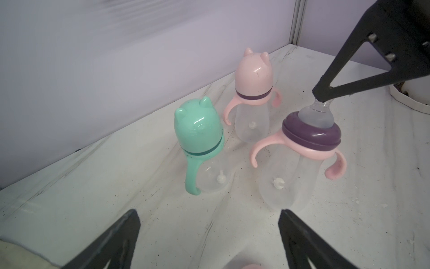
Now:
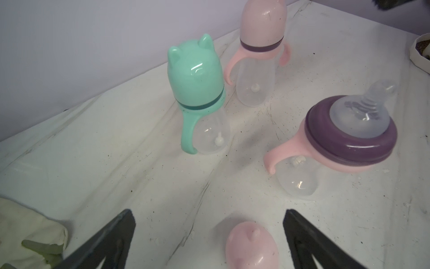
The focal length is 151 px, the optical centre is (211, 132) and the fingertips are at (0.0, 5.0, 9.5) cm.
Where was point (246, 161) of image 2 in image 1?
[248, 198]
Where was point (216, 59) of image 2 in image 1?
[215, 115]
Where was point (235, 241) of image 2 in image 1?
out of view
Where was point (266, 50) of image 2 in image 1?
[258, 98]
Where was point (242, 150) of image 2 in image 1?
[243, 187]
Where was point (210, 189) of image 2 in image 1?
[214, 228]
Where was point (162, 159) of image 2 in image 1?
[167, 198]
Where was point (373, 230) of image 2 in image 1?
out of view
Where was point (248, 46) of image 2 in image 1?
[243, 95]
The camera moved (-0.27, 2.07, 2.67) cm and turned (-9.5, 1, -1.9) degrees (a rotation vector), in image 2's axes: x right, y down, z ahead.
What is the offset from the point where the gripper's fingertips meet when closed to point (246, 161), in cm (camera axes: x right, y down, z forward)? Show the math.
Same point in image 1: (248, 198)
Lens distortion: small, but non-square pixels can throw off triangulation
Depth ~ 27.8 cm
Right of the camera ~ 6.5 cm
Down from the camera ~ 5.0 cm
Offset = (right, down, depth) - fingertips = (6.5, 5.0, 27.8) - (0.0, 5.0, 9.5) = (6.5, 0.0, 18.3) cm
If I closed now, would that point be between the fingertips? no
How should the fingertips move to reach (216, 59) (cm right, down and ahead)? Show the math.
Same point in image 1: (215, 115)
Lens distortion: small, but non-square pixels can throw off triangulation
Depth ~ 17.1 cm
Right of the camera ~ 0.5 cm
Down from the camera ~ -7.7 cm
Offset = (right, down, depth) - fingertips = (0.5, -7.7, 17.1) - (0.0, 5.0, 9.5) = (0.5, -12.7, 7.6) cm
If I closed now, would that point be between the fingertips? no
